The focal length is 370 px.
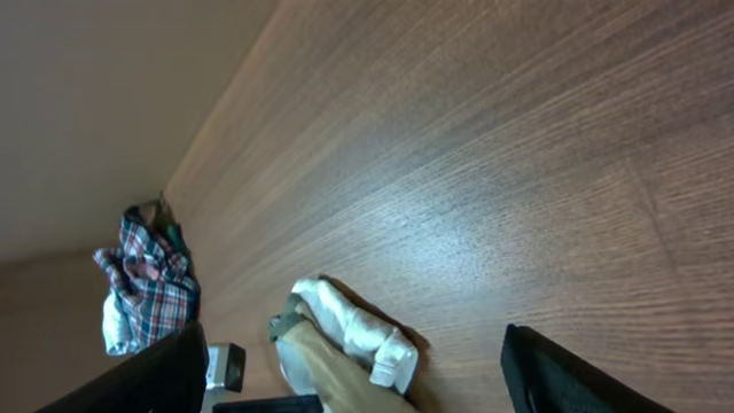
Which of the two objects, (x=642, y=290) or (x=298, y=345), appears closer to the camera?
(x=642, y=290)

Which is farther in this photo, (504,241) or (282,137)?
(282,137)

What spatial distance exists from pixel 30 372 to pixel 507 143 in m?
1.054

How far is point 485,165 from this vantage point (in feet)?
0.770

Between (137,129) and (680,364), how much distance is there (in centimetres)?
58.9

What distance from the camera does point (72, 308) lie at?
34.69 inches

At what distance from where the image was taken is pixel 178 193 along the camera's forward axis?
66.2cm

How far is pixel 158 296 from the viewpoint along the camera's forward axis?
62.9cm

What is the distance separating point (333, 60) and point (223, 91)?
0.226 m

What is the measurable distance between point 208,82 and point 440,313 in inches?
15.31

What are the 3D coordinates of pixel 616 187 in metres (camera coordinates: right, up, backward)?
(0.127, 0.009, -0.185)

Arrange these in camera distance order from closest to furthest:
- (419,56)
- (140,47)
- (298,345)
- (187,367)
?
(187,367) < (419,56) < (298,345) < (140,47)

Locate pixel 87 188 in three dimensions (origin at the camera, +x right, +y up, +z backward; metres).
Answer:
(-0.459, 0.028, -0.613)

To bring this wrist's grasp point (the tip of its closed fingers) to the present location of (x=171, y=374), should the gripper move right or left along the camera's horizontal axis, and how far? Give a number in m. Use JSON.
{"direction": "left", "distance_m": 0.039}

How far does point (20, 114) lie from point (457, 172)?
462 millimetres

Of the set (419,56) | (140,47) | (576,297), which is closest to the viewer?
(576,297)

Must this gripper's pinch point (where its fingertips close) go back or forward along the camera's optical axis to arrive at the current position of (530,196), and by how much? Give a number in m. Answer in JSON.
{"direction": "forward", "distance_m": 0.121}

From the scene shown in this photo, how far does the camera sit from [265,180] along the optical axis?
435mm

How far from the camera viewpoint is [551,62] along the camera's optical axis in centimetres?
20.0

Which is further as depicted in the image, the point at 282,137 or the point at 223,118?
the point at 223,118

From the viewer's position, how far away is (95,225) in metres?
0.767

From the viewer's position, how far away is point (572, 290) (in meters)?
0.204

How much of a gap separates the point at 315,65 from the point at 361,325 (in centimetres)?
23.8

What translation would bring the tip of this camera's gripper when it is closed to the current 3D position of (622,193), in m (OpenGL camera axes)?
(0.129, 0.041, -0.088)

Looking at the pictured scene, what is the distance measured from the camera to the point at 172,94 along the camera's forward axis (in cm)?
46.0

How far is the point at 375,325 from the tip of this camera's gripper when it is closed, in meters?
0.224

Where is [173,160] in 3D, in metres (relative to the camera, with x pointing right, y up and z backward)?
(-0.317, 0.076, -0.619)
